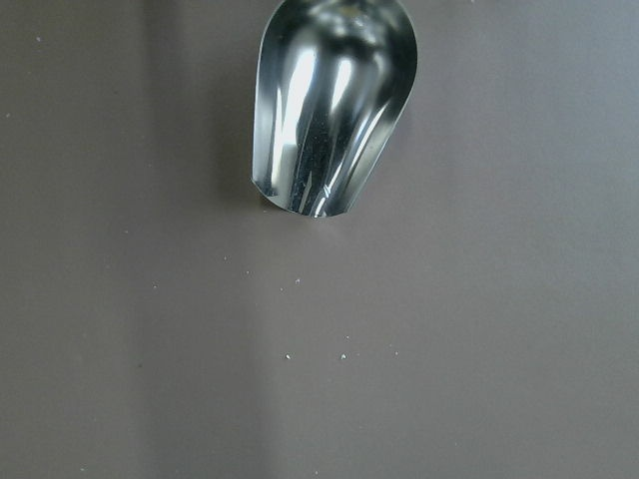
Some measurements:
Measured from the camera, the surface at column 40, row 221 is 32.7 centimeters away.
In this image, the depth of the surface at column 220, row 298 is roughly 32.9 centimeters.
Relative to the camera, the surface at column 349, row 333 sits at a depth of 33.0 centimeters.
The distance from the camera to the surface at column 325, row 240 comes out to 32.6 centimeters.
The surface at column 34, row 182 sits 32.6 centimeters from the camera.
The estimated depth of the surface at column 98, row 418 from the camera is 33.5 centimeters.
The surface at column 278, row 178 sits 30.6 centimeters from the camera.
